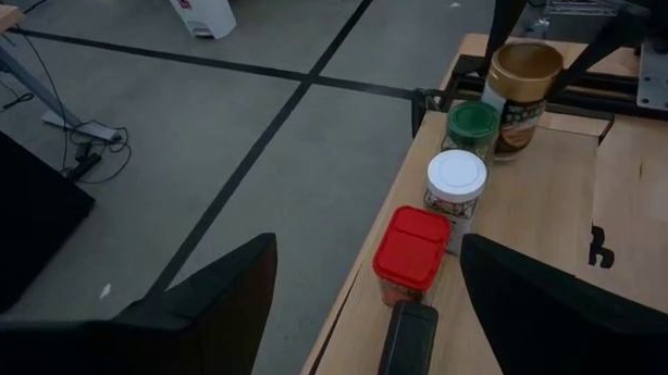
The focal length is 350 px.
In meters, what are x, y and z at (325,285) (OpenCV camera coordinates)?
(-0.031, 0.370, 1.330)

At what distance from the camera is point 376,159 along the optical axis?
1.639 meters

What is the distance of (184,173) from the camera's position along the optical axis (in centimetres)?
180.3

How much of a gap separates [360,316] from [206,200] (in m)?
1.477

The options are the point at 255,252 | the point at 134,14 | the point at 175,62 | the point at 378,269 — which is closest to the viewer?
the point at 255,252

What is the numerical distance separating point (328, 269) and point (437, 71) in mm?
1252

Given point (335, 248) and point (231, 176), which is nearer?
point (335, 248)

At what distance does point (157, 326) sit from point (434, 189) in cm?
24.6

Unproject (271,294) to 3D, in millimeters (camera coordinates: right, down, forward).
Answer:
(-18, 30, 100)

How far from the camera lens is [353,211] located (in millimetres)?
1499

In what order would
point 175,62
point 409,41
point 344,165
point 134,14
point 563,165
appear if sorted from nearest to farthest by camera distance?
1. point 563,165
2. point 344,165
3. point 409,41
4. point 175,62
5. point 134,14

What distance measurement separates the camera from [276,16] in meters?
2.567

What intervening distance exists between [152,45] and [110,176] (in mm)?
1283

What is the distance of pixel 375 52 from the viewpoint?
2.115 meters

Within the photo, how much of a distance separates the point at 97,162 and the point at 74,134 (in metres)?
0.360

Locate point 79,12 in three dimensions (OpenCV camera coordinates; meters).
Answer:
(-2.332, -1.608, 3.240)

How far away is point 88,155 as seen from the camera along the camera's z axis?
1.984m

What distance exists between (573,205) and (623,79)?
1.400ft

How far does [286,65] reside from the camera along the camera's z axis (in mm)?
2194

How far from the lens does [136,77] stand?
2.430m

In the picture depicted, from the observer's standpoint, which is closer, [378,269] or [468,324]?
[378,269]

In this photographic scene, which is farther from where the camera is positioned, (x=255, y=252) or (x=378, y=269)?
(x=378, y=269)

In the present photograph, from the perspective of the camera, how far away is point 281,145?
180.2cm
